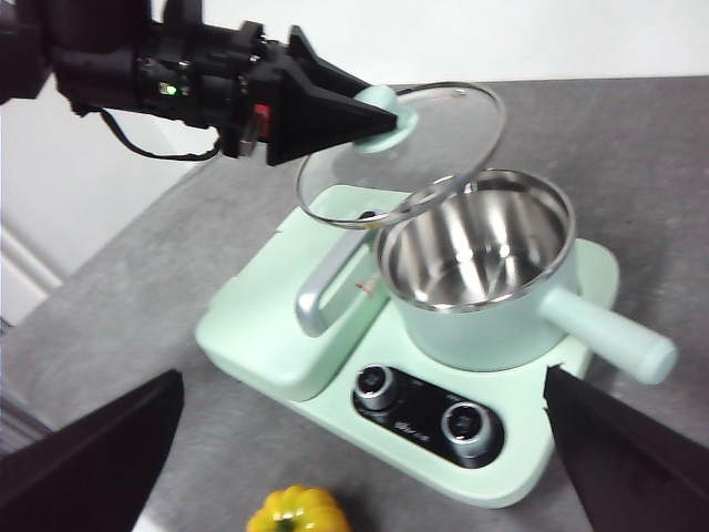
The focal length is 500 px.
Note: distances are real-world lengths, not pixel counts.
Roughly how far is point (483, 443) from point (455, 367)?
2.82 inches

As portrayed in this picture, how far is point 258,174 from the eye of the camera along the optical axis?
0.890m

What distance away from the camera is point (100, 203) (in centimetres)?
149.0

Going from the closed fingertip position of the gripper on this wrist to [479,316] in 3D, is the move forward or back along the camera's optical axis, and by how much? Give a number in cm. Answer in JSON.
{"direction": "forward", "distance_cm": 22.8}

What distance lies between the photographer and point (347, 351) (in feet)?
1.503

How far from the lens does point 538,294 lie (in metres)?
0.349

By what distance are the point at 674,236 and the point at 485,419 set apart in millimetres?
293

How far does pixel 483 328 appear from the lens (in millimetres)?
360

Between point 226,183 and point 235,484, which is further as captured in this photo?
point 226,183

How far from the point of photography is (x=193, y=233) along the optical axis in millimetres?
827

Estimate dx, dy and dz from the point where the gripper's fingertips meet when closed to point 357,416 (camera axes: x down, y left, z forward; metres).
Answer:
(0.097, 0.006, 0.292)

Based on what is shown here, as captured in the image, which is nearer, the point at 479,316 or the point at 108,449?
the point at 108,449

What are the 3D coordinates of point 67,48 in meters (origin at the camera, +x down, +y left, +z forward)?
(-0.128, 0.176, 0.297)

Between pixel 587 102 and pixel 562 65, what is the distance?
0.097 meters

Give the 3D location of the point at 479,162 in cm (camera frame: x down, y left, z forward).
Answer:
(-6.7, -7.6, 32.7)

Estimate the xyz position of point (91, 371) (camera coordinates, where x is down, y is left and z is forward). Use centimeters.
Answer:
(14.3, 36.1, 66.7)

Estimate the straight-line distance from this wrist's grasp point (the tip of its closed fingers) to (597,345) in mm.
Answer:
254

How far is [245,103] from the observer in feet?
1.048

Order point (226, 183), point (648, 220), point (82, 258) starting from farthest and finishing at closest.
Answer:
point (82, 258)
point (226, 183)
point (648, 220)

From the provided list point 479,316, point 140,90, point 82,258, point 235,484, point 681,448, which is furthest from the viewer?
point 82,258

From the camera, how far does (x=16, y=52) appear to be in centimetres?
29.4

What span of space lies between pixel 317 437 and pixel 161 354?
0.274m

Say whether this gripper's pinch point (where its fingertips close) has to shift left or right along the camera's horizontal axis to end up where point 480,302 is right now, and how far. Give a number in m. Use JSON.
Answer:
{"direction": "right", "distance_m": 0.079}

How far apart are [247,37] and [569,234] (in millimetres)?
253

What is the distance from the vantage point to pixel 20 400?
67.6cm

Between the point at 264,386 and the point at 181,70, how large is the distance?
0.281 m

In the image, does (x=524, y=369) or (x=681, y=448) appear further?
(x=524, y=369)
